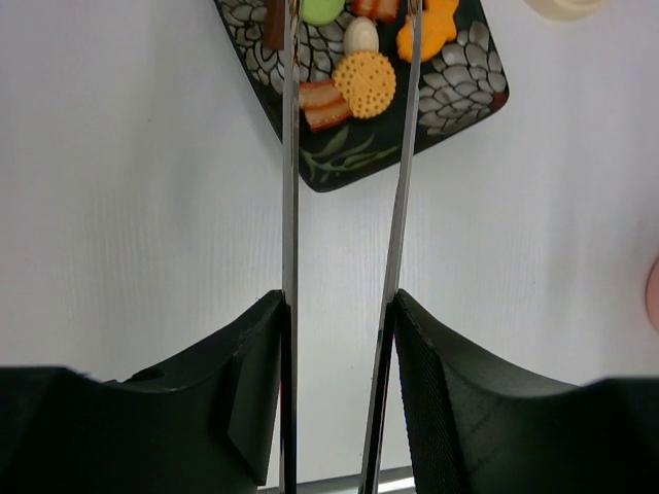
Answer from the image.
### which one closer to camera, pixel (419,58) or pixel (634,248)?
pixel (419,58)

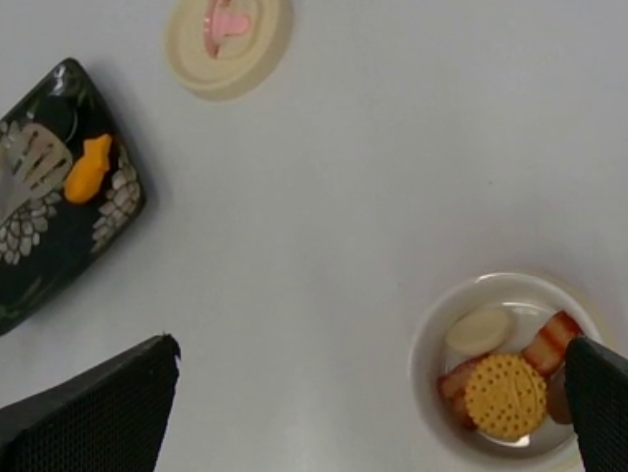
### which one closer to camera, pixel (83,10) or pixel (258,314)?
pixel (258,314)

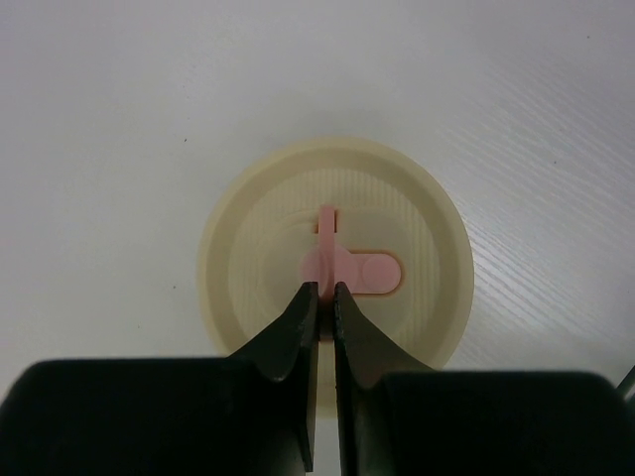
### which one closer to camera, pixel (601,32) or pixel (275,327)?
pixel (275,327)

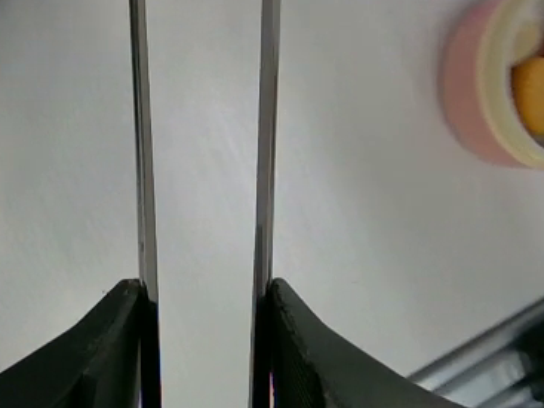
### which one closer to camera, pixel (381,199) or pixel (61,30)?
pixel (61,30)

